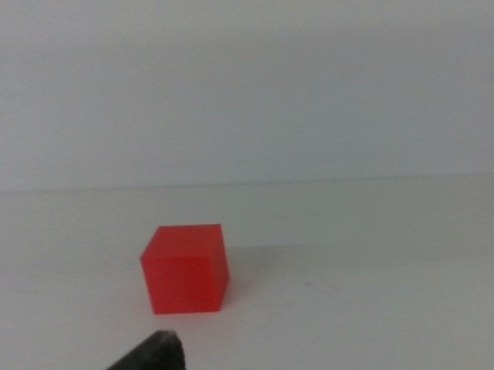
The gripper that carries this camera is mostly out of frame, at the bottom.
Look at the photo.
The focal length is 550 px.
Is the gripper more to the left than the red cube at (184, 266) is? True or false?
False.

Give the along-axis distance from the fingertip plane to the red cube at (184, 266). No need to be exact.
Roughly 27cm.

